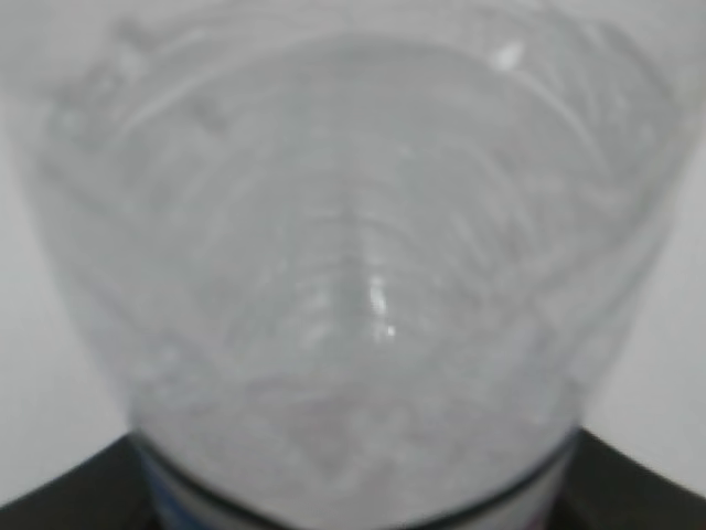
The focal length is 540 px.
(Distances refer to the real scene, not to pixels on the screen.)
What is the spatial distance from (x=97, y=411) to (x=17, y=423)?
0.094 ft

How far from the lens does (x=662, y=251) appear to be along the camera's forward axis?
9.32 inches

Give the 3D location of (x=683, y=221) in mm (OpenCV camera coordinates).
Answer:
(149, -11, 248)

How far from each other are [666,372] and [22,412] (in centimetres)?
23.1

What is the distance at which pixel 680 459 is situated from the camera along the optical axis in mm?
169

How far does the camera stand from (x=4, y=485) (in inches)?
7.01

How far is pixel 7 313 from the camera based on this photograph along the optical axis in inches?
9.24

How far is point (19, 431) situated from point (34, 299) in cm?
6.6

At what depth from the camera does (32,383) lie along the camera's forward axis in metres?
0.21

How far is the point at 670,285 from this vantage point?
221mm

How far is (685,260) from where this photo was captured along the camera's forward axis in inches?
9.08

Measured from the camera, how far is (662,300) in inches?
8.47

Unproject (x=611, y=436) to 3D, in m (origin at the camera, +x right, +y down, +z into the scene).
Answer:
(0.083, 0.062, 0.176)

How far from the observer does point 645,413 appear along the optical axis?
0.18m

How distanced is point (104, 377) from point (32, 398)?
0.03m

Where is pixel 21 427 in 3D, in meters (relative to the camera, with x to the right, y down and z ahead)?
(-0.118, 0.065, 0.193)
